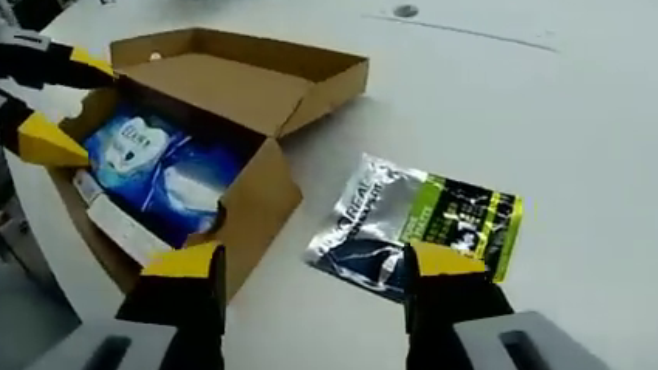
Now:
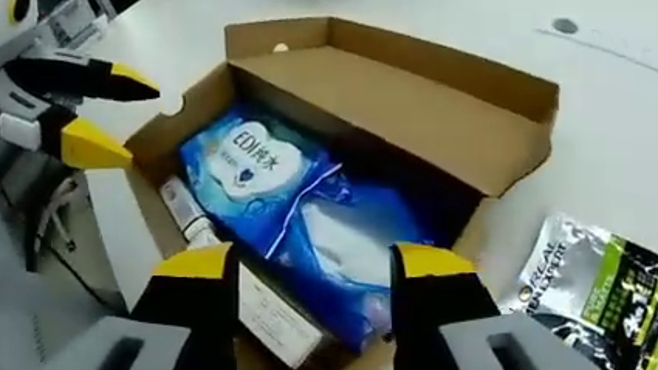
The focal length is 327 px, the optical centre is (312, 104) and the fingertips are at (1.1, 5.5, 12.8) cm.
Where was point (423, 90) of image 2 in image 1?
[247, 74]
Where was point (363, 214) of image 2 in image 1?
[202, 167]
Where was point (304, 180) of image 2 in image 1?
[165, 151]
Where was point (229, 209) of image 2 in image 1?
[118, 182]
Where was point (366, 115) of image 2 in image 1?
[204, 98]
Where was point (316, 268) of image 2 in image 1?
[169, 207]
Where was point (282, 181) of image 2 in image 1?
[153, 156]
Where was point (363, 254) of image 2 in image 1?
[199, 192]
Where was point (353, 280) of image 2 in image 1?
[192, 210]
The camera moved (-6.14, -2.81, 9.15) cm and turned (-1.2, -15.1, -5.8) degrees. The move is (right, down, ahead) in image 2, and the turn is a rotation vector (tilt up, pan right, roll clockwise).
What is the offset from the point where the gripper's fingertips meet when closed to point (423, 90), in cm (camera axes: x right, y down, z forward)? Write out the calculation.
Match in image 1: (247, 74)
Lens distortion: too large to triangulate
Depth ≈ 29.4 cm
Right of the camera ≈ 10.3 cm
Down from the camera ≈ -1.3 cm
Offset = (right, down, depth) − fingertips = (10.3, -1.3, 29.4) − (1.1, 5.5, 12.8) = (9.2, -6.8, 16.6) cm
If I closed now, would that point be between the fingertips? no
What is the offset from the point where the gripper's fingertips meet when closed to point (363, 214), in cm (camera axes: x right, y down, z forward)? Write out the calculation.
Match in image 1: (202, 167)
Lens distortion: too large to triangulate
Depth ≈ 20.1 cm
Right of the camera ≈ 3.2 cm
Down from the camera ≈ 7.1 cm
Offset = (right, down, depth) − fingertips = (3.2, 7.1, 20.1) − (1.1, 5.5, 12.8) = (2.1, 1.6, 7.3) cm
If I closed now, would that point be between the fingertips? no
